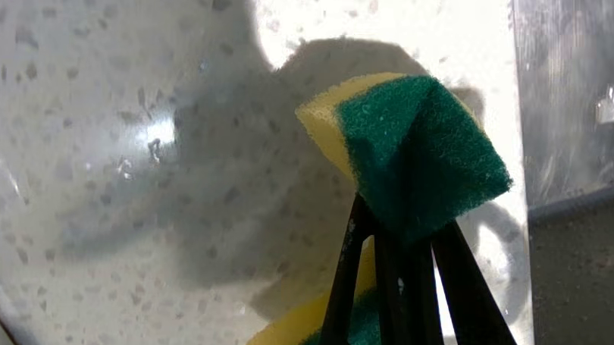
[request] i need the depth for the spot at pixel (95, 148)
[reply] I'd say 13 cm.
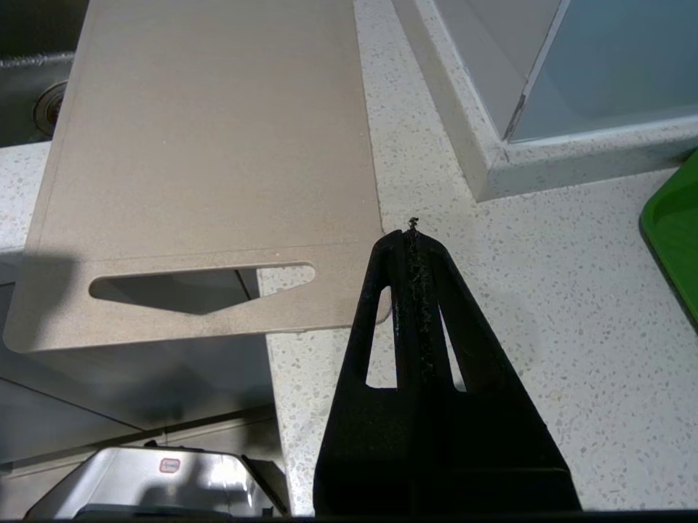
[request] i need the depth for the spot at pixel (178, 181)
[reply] I'd say 36 cm.
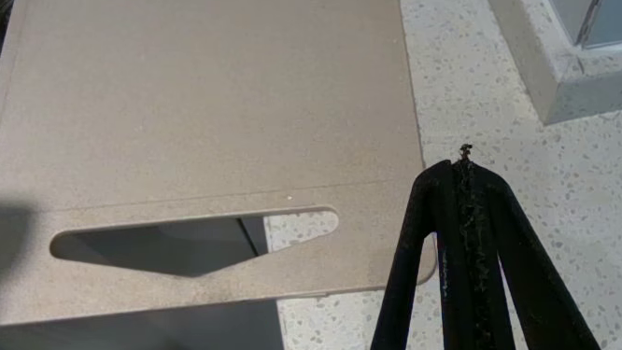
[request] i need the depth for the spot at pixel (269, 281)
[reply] I'd say 31 cm.
